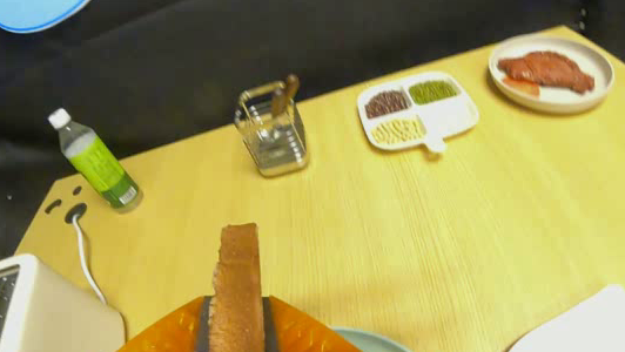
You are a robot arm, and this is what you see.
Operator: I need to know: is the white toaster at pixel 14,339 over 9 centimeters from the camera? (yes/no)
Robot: yes
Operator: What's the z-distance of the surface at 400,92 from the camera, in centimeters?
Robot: Approximately 55.6 centimeters.
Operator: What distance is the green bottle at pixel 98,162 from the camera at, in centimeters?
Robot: Its depth is about 51.8 centimeters.
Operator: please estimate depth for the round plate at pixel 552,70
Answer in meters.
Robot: That's 0.475 meters.
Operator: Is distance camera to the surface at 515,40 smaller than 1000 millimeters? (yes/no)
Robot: yes
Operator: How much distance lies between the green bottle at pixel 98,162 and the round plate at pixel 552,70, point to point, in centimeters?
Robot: Close to 70.7 centimeters.
